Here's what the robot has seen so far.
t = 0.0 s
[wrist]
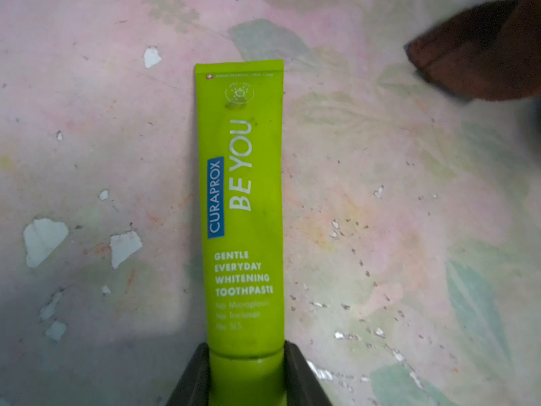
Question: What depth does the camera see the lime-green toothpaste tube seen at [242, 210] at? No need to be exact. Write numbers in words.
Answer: Nine centimetres

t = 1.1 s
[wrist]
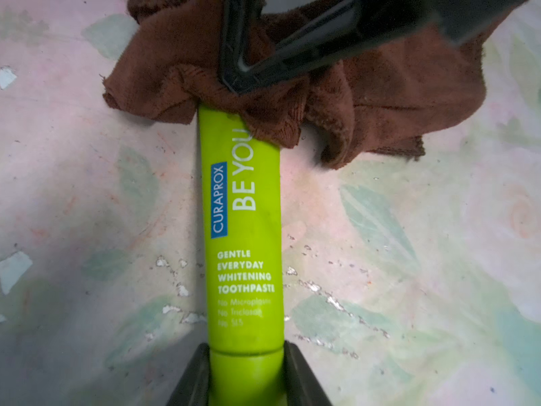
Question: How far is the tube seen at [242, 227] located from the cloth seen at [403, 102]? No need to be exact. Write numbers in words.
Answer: Ten centimetres

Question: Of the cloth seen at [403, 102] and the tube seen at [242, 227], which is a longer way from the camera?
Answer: The cloth

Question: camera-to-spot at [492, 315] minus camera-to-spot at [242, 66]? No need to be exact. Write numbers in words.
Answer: Four centimetres

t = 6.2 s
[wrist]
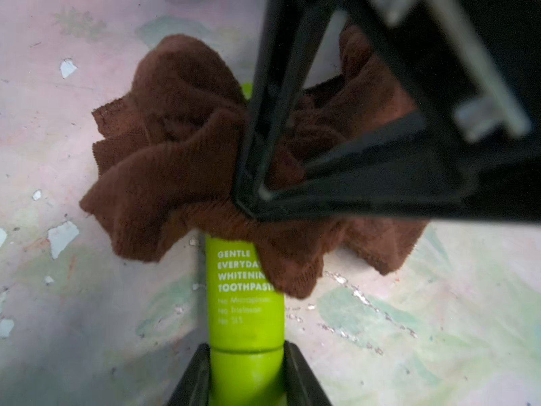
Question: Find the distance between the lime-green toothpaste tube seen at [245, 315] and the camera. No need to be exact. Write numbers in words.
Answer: Eight centimetres

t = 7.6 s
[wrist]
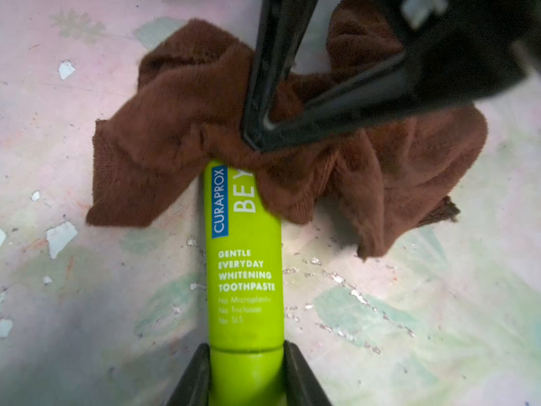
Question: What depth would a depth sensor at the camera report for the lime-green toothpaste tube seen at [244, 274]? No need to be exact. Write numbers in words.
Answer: Eight centimetres

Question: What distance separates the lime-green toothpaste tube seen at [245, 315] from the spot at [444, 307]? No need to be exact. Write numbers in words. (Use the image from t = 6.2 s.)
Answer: Ten centimetres

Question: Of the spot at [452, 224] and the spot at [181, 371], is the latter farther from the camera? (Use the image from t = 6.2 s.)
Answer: Nope

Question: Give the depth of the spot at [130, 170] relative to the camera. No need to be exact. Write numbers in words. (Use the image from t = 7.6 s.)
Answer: Nine centimetres

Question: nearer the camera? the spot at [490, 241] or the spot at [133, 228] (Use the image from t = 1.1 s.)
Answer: The spot at [133, 228]

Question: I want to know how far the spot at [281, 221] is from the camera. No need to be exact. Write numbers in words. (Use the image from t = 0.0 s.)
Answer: Nine centimetres

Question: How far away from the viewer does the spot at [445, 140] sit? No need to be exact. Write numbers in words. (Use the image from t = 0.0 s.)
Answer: Fourteen centimetres

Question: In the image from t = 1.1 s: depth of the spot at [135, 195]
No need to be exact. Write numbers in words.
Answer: Ten centimetres

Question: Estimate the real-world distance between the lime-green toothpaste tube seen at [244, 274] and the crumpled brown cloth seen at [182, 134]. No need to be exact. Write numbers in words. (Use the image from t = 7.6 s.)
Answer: Six centimetres

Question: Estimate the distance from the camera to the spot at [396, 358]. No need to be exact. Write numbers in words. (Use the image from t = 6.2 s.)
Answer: Eleven centimetres

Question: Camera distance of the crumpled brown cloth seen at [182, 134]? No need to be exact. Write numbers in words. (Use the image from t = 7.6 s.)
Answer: Nine centimetres

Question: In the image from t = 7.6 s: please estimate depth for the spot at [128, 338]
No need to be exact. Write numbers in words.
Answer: Nine centimetres

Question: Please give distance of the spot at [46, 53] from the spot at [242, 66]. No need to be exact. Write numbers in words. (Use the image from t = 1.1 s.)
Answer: Eleven centimetres

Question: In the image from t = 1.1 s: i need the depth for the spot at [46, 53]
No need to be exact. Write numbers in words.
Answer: Eleven centimetres

